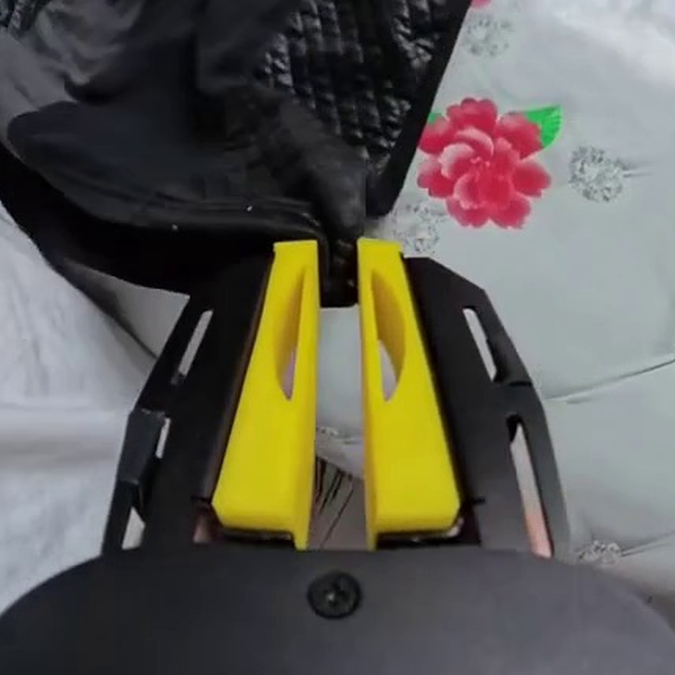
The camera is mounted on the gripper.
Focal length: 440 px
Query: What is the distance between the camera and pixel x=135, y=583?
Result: around 5.0 centimetres
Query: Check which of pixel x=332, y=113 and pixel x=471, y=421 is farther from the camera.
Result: pixel x=332, y=113
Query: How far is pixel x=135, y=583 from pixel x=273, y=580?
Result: around 1.8 centimetres
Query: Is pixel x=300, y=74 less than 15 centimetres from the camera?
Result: no
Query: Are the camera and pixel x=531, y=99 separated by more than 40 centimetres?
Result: no
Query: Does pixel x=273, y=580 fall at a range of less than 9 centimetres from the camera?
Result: yes
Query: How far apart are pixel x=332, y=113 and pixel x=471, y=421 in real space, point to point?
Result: around 22.7 centimetres
